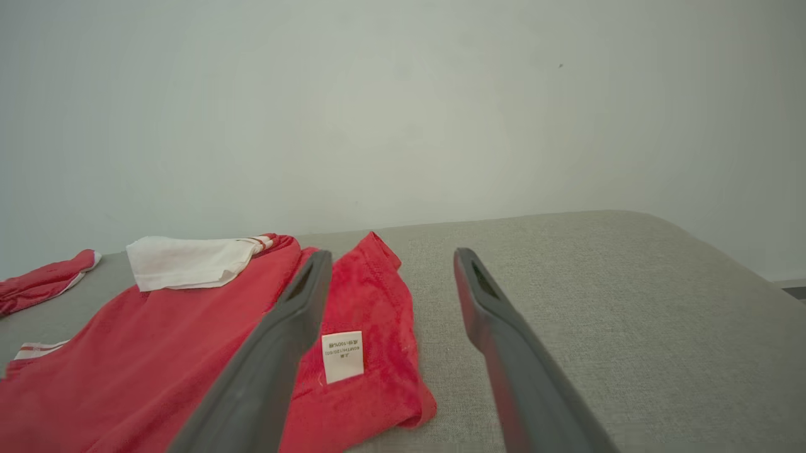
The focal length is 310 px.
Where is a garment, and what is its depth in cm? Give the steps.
Position in the image: (174, 263)
Edges: (130, 264), (248, 263)
Apparent size = √((248 - 130)² + (264 - 263)²) = 118 px
Physical size ≈ 12.6 cm
Distance = focal length × physical size / apparent size = 310 × 12.6 / 118 = 33.1 cm
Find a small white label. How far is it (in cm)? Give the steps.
Position in the image: (342, 345)
Edges: (323, 359), (362, 355)
Apparent size = √((362 - 323)² + (359 - 355)²) = 39 px
Physical size ≈ 2.6 cm
Distance = focal length × physical size / apparent size = 310 × 2.6 / 39 = 20.7 cm
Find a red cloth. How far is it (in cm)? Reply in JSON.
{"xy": [57, 279], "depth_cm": 42.2}
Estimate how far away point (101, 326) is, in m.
0.30
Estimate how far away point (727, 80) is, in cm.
48.0
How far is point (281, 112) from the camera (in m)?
0.57
